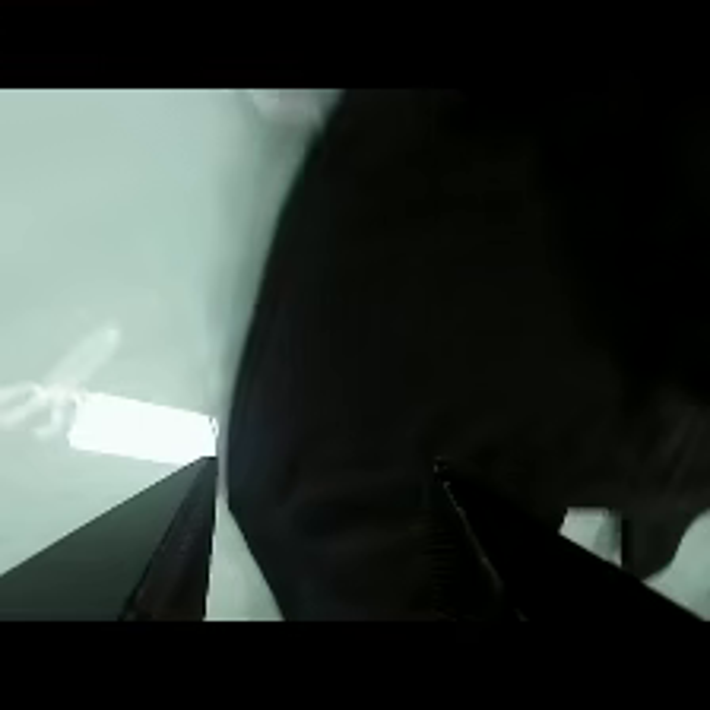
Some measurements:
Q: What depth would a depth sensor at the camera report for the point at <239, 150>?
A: Approximately 0.233 m.
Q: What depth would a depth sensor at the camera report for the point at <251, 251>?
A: Approximately 0.254 m.
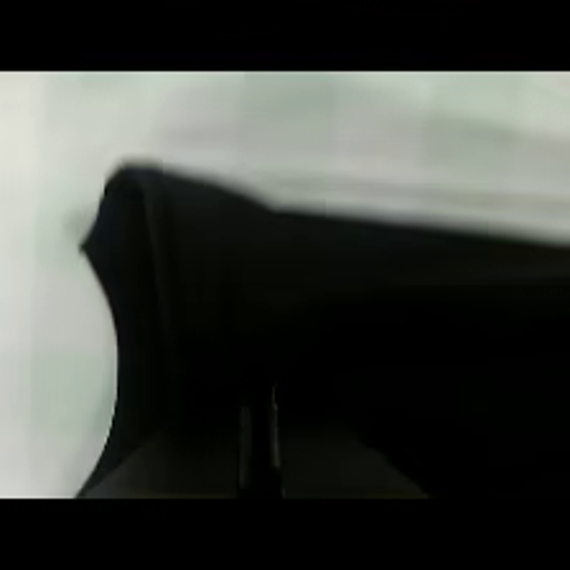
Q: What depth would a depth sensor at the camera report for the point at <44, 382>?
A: Approximately 0.266 m.
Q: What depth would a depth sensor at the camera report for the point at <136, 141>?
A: Approximately 0.246 m.
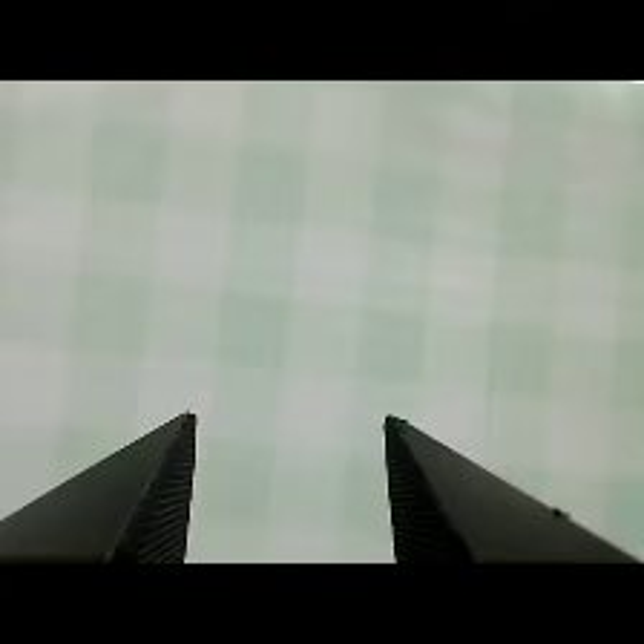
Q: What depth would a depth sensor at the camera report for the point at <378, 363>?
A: Approximately 0.373 m.
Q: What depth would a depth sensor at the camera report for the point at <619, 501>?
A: Approximately 0.388 m.
